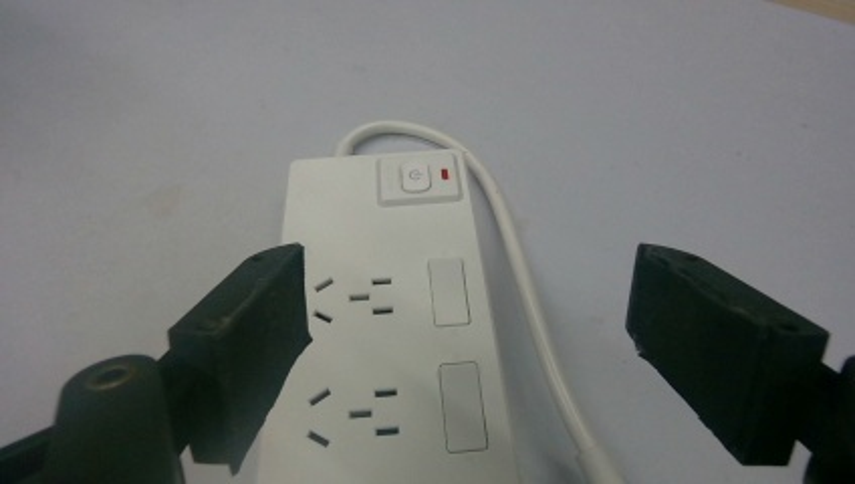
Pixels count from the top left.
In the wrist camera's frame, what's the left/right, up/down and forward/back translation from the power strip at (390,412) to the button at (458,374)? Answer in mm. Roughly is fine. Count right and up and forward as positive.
[+24, +12, +6]
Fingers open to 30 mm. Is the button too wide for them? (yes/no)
No.
